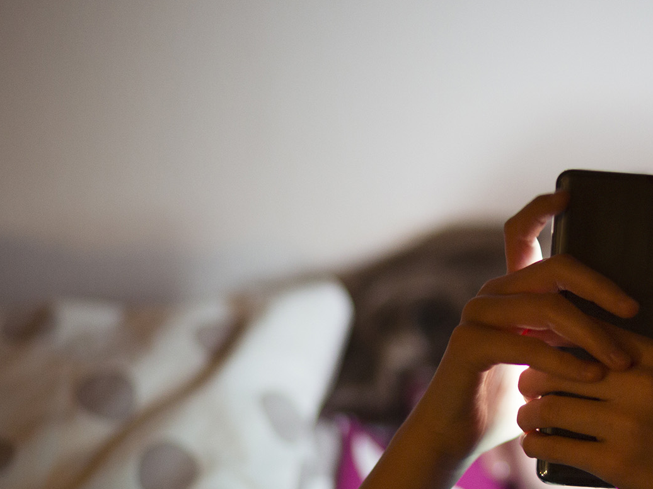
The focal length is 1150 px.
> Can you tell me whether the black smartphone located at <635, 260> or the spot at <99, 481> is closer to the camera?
The black smartphone located at <635, 260>.
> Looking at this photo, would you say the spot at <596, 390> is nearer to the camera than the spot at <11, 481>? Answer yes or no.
Yes.
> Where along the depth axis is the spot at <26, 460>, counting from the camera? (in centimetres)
Around 75.9 cm.
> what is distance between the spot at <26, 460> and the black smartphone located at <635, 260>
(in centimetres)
Around 44.6 cm.
